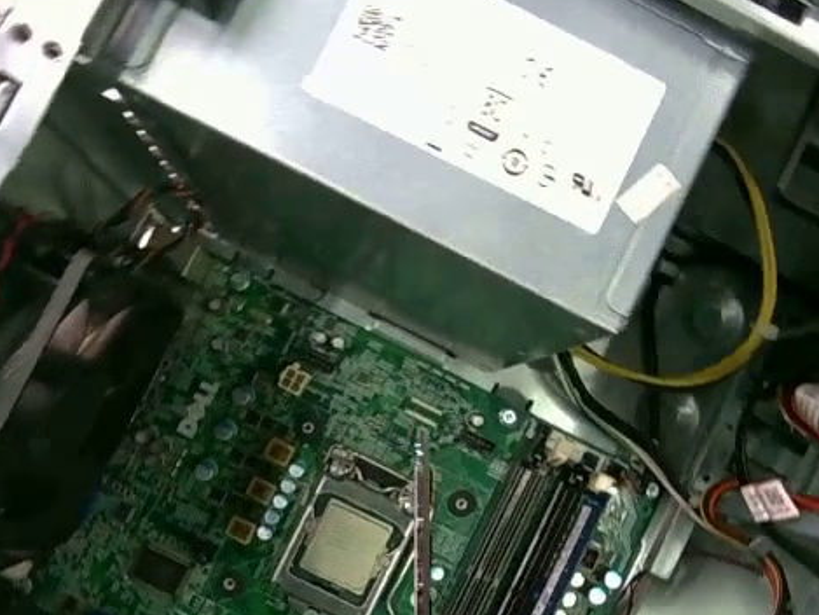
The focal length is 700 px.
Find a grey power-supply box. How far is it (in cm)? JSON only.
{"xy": [439, 138], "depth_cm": 16.6}
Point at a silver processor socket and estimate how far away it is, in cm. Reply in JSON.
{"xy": [343, 549], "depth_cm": 29.6}
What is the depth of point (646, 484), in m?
0.305
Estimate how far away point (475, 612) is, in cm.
29.8
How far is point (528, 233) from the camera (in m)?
0.166
